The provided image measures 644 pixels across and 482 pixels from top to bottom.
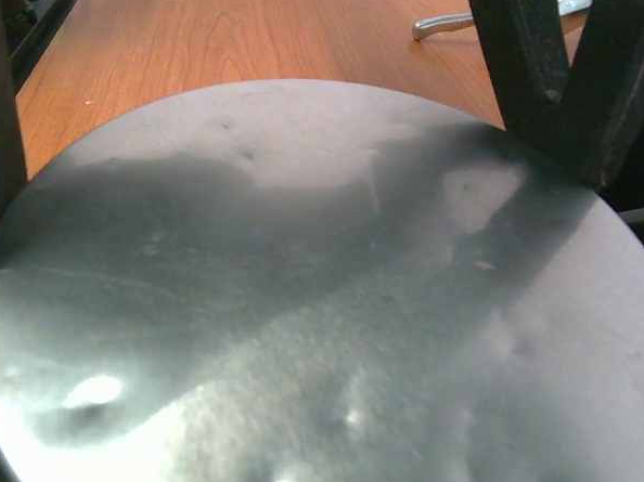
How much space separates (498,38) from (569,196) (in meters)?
0.033

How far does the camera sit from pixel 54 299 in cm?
4.3

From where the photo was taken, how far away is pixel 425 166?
6.6 centimetres

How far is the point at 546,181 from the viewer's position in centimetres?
6.7

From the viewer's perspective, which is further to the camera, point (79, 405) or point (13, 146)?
point (13, 146)

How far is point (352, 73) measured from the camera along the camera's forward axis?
30.3 cm

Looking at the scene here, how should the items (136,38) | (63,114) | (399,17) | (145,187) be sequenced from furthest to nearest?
(399,17)
(136,38)
(63,114)
(145,187)

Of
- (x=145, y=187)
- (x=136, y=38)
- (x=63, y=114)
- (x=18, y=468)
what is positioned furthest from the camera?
(x=136, y=38)

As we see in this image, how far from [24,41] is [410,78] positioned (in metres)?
0.263

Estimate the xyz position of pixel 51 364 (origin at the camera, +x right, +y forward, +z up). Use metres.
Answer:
(-0.026, 0.040, -0.012)

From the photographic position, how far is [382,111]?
3.02 inches

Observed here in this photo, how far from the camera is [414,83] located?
0.995 ft

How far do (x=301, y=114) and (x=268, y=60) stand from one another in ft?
0.845

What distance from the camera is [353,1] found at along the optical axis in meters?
0.407

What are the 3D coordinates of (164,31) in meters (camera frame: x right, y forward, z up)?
(-0.120, 0.316, 0.159)

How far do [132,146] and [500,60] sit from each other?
0.066 metres

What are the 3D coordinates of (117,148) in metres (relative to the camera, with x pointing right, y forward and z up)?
(-0.030, 0.061, 0.013)

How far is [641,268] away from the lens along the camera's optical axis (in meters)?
0.054

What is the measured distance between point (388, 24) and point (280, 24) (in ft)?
0.326

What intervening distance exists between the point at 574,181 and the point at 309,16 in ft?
1.175

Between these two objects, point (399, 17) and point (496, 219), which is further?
point (399, 17)

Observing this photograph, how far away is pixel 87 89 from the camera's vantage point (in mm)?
252

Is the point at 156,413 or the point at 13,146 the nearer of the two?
the point at 156,413
